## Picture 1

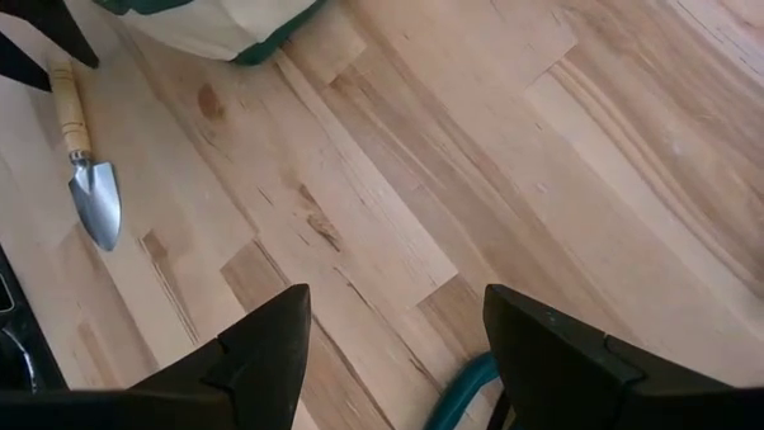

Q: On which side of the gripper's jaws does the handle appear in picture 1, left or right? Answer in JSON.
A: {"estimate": "left"}
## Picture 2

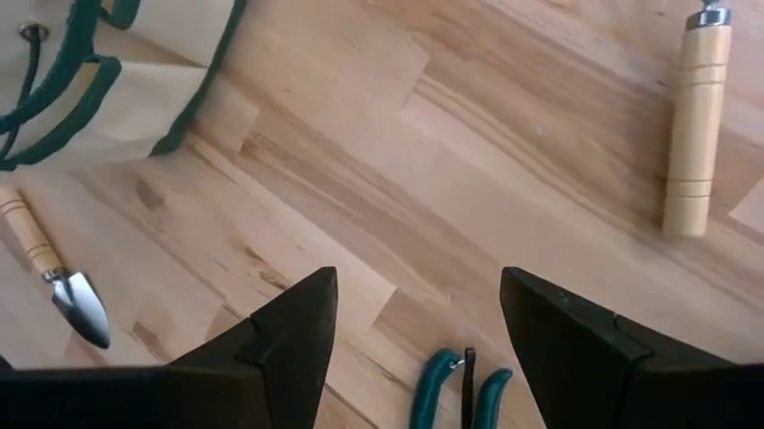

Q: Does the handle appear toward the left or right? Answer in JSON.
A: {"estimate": "right"}
